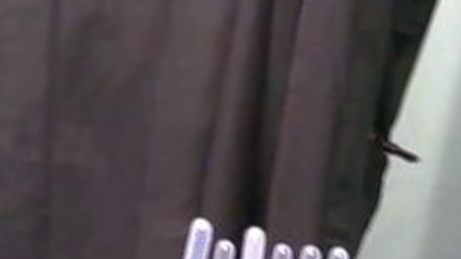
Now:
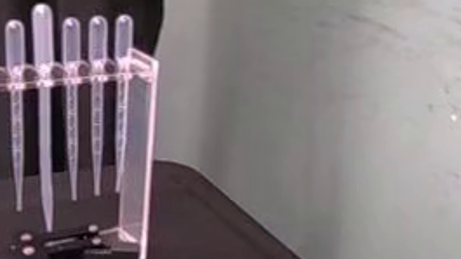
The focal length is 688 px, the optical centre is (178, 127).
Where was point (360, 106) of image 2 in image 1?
out of view
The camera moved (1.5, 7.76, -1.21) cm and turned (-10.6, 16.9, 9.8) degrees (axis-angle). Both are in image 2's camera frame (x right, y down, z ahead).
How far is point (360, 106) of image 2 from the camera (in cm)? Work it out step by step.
Same point in image 1: out of view, so can't triangulate
Depth ≈ 96.8 cm
